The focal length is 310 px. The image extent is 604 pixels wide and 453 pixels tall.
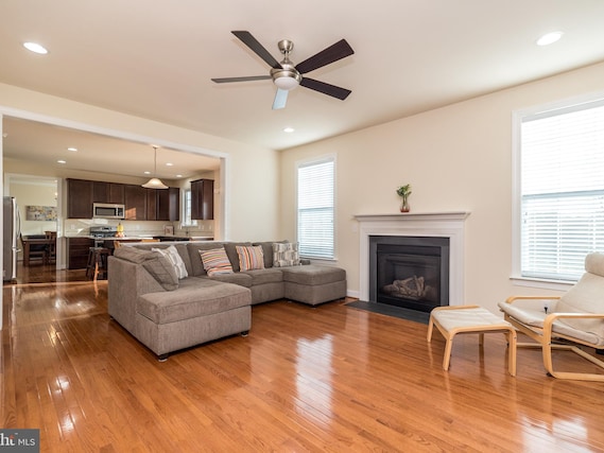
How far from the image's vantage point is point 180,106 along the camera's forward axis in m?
4.05

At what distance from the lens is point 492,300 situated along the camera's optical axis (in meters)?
3.60

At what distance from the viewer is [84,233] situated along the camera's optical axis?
8456 mm

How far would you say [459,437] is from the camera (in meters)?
1.69

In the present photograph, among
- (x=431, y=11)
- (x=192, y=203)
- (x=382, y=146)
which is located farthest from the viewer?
(x=192, y=203)

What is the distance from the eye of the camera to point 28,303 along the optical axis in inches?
180

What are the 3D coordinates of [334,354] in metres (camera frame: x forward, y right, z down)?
(2.82, 0.30, 1.16)

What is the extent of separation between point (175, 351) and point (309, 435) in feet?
5.45

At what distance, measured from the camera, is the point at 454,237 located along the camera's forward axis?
12.7ft

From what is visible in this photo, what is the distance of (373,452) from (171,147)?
4.65 meters

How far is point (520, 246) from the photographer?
3.39 metres

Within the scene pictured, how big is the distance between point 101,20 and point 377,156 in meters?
3.59

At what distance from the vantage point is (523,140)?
11.1 ft

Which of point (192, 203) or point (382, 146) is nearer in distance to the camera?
point (382, 146)

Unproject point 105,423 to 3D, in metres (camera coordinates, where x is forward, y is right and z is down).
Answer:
(1.82, -1.13, 1.14)

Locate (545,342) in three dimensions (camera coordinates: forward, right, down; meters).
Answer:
(2.36, 1.86, 0.88)

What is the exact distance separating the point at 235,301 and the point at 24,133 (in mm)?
4804

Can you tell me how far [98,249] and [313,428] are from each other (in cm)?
665

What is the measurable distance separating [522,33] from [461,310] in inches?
95.3

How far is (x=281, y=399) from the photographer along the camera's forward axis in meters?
2.09

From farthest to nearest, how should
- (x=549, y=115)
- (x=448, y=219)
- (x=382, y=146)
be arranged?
(x=382, y=146) → (x=448, y=219) → (x=549, y=115)
